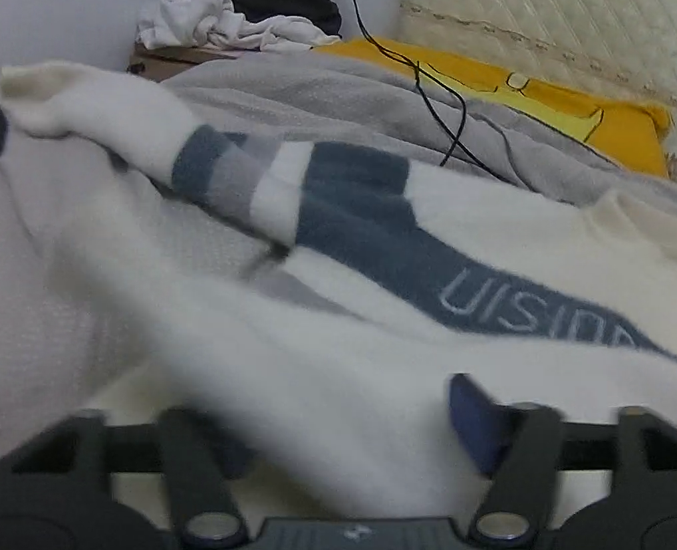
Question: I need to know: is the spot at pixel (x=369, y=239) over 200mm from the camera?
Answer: Yes

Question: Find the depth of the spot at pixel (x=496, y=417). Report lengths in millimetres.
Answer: ~97mm

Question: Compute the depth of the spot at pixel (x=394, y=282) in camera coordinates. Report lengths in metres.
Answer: ~0.314m

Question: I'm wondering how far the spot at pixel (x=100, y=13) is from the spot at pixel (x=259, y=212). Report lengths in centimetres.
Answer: ~87.5cm

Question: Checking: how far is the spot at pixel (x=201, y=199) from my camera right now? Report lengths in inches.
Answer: ~14.5in

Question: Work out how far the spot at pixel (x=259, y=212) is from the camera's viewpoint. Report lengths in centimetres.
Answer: ~35.9cm

